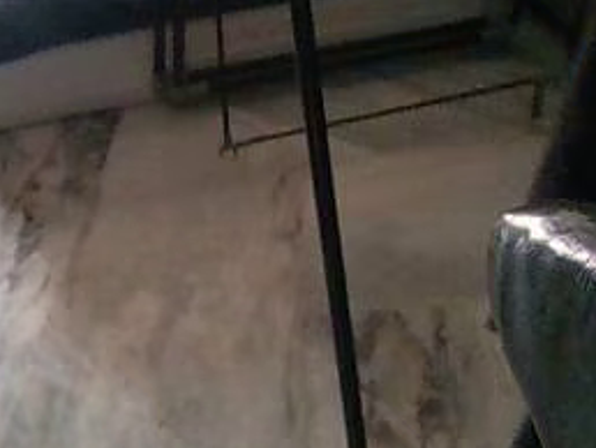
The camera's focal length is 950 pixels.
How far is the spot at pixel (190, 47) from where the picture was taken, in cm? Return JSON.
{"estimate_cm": 135.7}
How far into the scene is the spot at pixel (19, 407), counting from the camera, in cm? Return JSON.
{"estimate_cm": 100.3}
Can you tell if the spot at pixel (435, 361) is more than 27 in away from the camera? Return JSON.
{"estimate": true}
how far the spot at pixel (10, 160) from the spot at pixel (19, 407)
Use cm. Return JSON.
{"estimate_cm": 46.5}
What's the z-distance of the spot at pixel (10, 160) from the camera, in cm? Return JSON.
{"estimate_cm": 134.1}
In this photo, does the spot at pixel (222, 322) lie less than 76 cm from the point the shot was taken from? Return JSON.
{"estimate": false}
